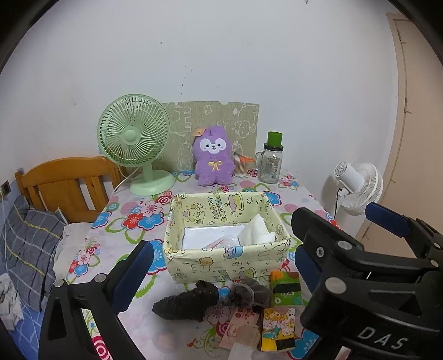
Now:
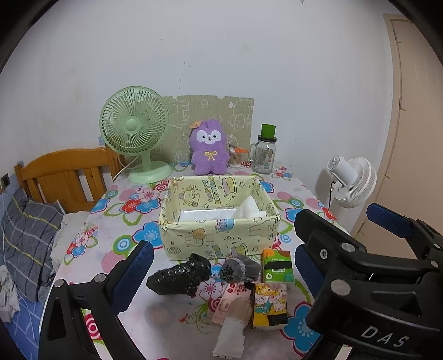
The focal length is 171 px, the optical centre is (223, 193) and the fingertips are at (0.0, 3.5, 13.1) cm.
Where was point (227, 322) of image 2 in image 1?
[235, 347]
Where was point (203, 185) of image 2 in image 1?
[208, 203]
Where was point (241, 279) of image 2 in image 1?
[249, 305]
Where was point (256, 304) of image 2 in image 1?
[264, 330]
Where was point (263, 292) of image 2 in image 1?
[271, 316]
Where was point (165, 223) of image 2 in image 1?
[169, 251]
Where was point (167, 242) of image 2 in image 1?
[172, 269]
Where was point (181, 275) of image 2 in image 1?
[188, 302]
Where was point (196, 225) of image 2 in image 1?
[203, 253]
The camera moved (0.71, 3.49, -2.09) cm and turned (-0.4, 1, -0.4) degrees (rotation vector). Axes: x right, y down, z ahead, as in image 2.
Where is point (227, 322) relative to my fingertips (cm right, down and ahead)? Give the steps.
Match in image 1: (235, 347)
Lens distortion: too large to triangulate
Depth ~ 18.3 cm
Right of the camera ~ 0.6 cm
Down from the camera ~ 17.5 cm
From the fingertips = (right, down, depth) - fingertips = (0.6, 17.5, 18.3) - (0.0, 3.5, 13.1) = (0.6, 14.0, 5.2) cm
Would closing now pinch that exact spot? no
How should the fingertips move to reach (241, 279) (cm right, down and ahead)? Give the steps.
Match in image 1: (249, 305)
Lens distortion: too large to triangulate
Depth ~ 23.7 cm
Right of the camera ~ 2.8 cm
Down from the camera ~ 13.1 cm
From the fingertips = (right, down, depth) - fingertips = (2.8, 13.1, 23.7) - (0.0, 3.5, 13.1) = (2.8, 9.6, 10.6) cm
Would closing now pinch that exact spot? no
